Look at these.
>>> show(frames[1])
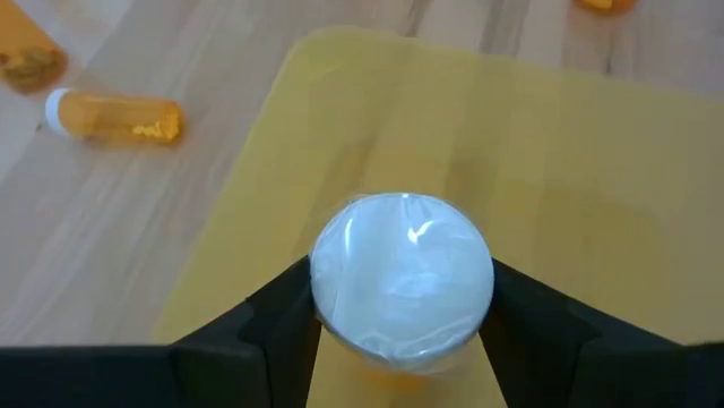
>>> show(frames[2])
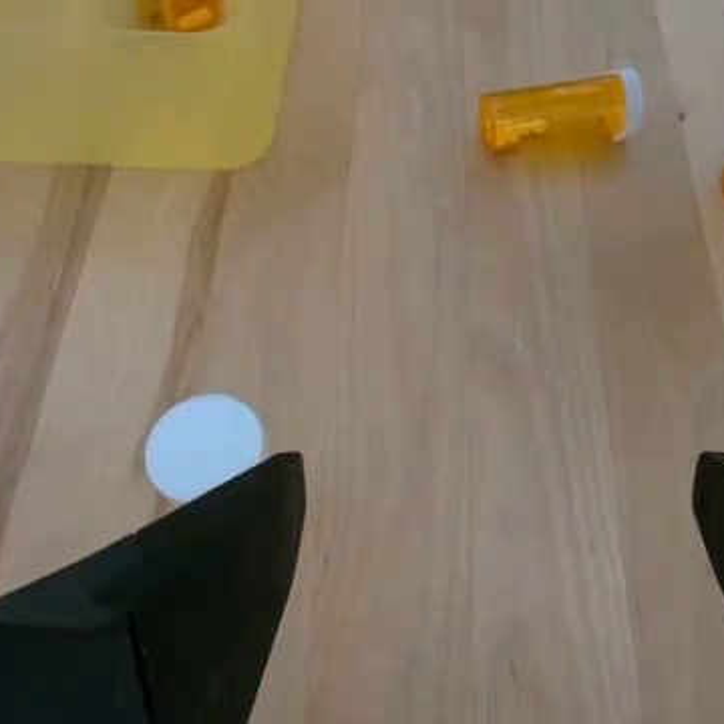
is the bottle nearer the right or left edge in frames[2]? Right.
